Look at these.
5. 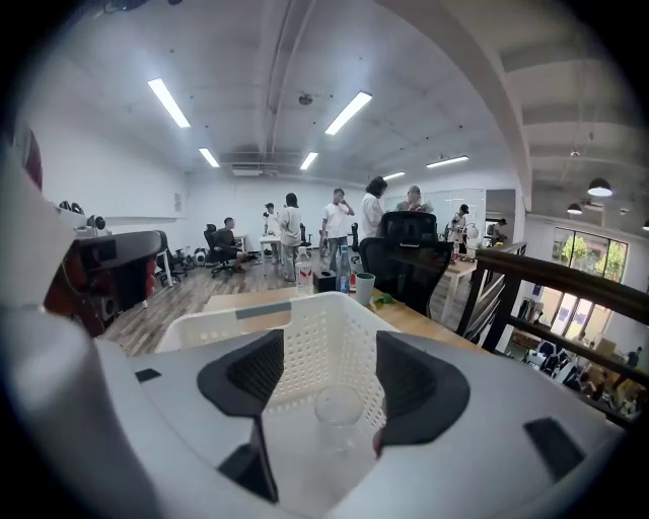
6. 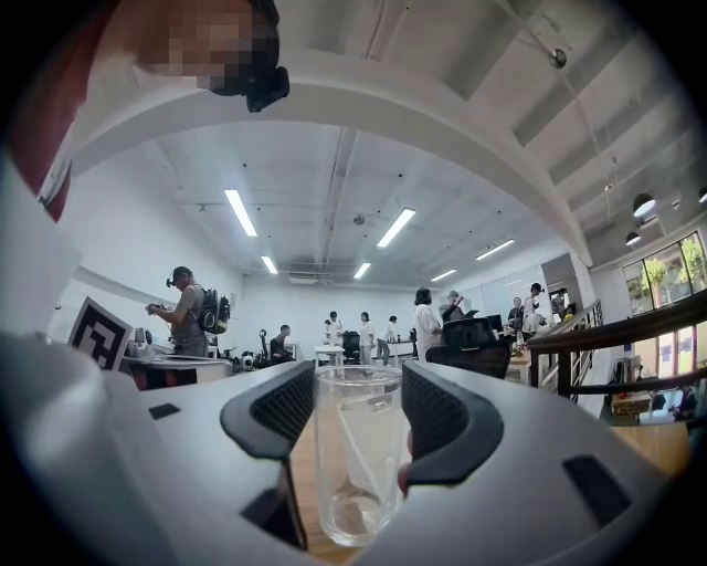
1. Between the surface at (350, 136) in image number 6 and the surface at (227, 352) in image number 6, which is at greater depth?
the surface at (227, 352) in image number 6
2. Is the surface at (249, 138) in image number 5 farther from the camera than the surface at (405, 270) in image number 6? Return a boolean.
false
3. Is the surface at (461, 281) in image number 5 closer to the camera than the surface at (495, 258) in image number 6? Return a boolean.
true
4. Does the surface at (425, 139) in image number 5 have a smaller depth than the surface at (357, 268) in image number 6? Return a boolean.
true
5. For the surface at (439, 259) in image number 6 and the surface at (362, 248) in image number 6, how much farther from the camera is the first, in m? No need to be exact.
0.9 meters
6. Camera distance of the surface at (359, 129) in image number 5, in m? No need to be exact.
3.2 meters
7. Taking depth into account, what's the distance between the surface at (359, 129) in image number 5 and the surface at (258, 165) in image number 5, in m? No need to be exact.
3.3 meters
